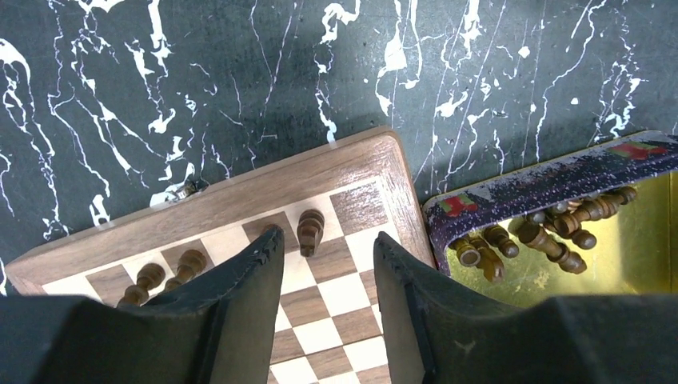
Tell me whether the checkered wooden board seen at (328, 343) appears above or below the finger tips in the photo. Below
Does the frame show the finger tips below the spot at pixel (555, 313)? No
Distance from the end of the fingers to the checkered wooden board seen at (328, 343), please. About 14.7 centimetres
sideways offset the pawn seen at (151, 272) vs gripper 11.9 centimetres left
